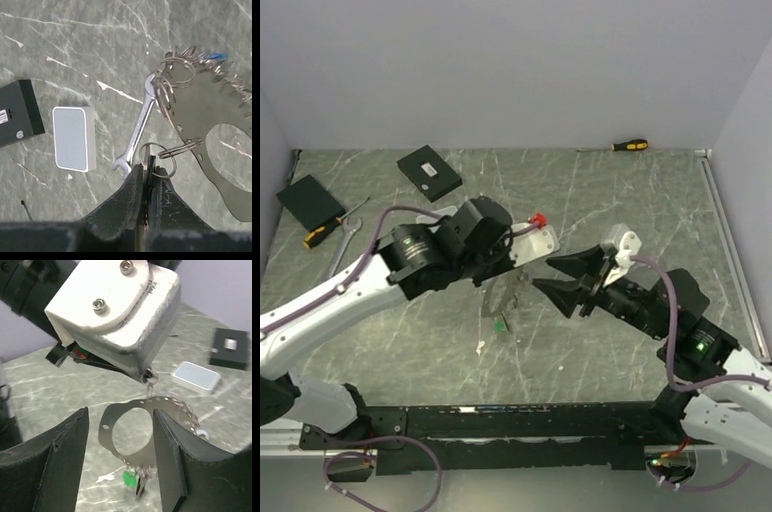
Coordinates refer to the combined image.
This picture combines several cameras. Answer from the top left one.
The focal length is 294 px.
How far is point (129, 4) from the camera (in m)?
0.414
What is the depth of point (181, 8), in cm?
38.2
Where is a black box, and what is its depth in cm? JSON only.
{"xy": [7, 114], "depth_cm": 52.7}
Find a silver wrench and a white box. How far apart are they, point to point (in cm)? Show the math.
Silver wrench: at (139, 132), depth: about 44.0 cm
White box: at (73, 137), depth: about 47.2 cm
Offset in the image plane: about 10.9 cm
Depth offset = 47.2 - 44.0 = 3.2 cm
Total distance = sqrt(offset in the image plane^2 + depth offset^2) = sqrt(10.9^2 + 3.2^2) = 11.4 cm
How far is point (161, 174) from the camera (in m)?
0.130
